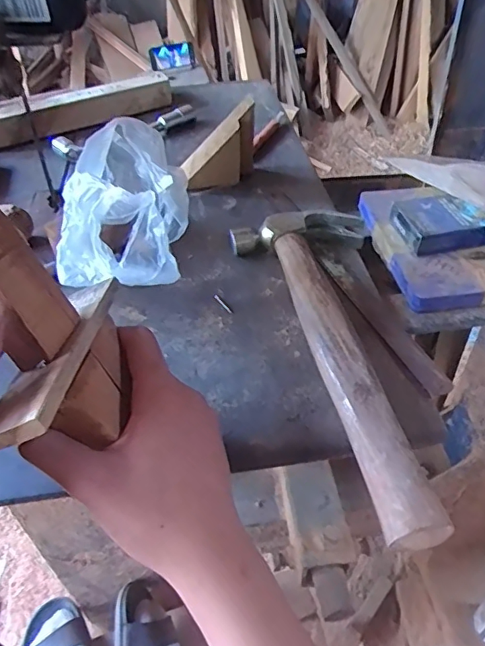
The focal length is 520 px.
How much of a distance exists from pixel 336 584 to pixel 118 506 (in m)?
0.471

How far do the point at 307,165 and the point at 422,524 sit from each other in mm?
499

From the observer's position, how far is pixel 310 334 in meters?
0.393

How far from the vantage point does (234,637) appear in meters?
0.250

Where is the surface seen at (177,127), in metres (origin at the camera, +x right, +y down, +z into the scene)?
(-0.094, -0.283, 0.737)

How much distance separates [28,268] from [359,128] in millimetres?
2767

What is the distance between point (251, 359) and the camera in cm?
40.0

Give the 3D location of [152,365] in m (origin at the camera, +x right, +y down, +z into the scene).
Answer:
(-0.053, 0.025, 0.304)

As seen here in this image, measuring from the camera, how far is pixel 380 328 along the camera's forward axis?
420mm

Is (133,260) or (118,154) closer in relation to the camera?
(133,260)

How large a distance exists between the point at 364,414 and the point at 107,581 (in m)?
0.656

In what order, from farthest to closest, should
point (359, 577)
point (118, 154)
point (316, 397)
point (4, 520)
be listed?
point (4, 520), point (359, 577), point (118, 154), point (316, 397)

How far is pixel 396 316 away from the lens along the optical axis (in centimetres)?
43.9

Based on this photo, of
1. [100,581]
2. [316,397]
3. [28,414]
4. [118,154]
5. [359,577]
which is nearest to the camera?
[28,414]

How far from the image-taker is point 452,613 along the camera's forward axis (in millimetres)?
909

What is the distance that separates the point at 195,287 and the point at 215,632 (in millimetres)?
287

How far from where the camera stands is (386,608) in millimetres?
992

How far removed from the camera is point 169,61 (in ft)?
7.627

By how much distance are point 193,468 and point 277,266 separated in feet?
0.809

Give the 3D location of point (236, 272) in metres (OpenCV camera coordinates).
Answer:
(-0.006, -0.048, 0.484)

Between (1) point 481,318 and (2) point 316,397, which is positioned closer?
(2) point 316,397

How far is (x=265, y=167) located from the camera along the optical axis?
0.632 m

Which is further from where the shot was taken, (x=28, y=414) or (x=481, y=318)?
(x=481, y=318)
